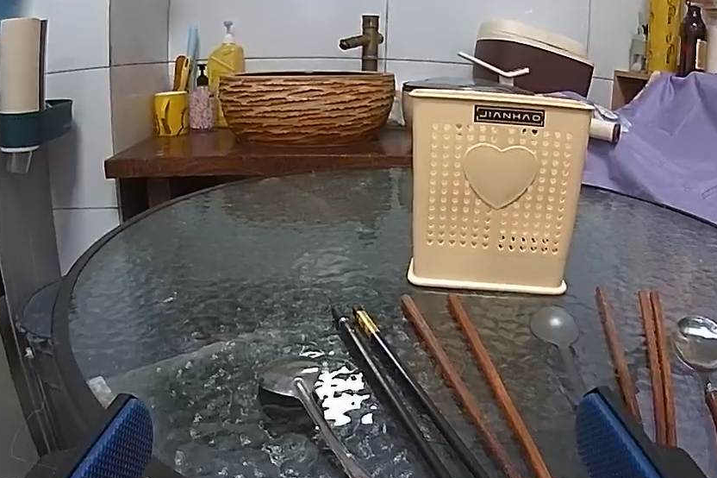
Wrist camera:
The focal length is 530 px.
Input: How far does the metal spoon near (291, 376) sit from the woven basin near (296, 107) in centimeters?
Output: 76.7
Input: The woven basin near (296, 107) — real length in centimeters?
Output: 35.0
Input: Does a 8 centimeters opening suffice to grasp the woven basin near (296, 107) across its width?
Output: nope
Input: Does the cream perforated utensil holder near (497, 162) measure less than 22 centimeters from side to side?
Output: yep
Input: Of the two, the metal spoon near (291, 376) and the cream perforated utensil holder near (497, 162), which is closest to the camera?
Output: metal spoon
